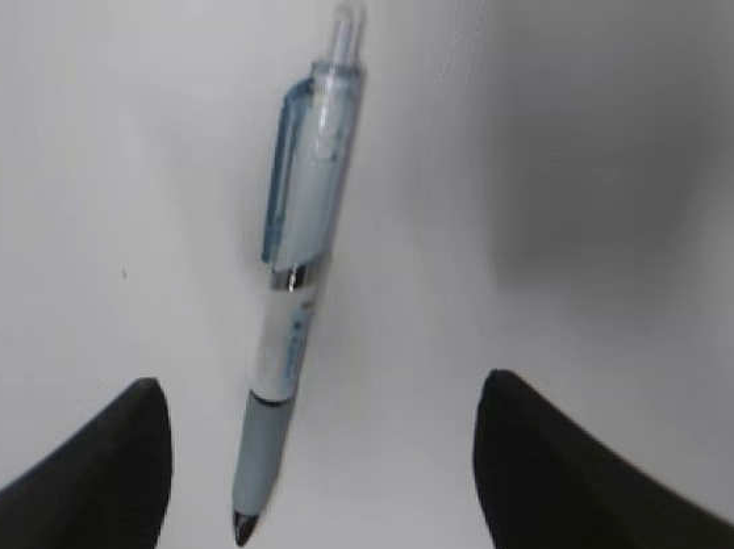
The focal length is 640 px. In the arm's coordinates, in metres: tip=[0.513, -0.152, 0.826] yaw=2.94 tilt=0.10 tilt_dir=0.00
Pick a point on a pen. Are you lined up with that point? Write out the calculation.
Pen: pixel (321, 104)
Where the gripper would land: (341, 306)
Gap right in the picture: about -0.005 m
Gap up in the picture: about 0.051 m
Picture right, in the arm's axes = (cos(yaw), sin(yaw)) = (cos(2.94), sin(2.94)) = (-0.980, 0.200)
Picture up, in the arm's axes = (-sin(yaw), cos(yaw)) = (-0.200, -0.980)
Move = gap right * picture right + gap up * picture up = -0.005 * (-0.980, 0.200) + 0.051 * (-0.200, -0.980) = (-0.005, -0.051) m
Goal = tip + move = (0.513, -0.152) + (-0.005, -0.051) = (0.508, -0.203) m
Distance to move = sqrt((-0.005)^2 + (-0.051)^2) = 0.051 m
Lined up (within 0.02 m)? 0.051 >= 0.02, so no
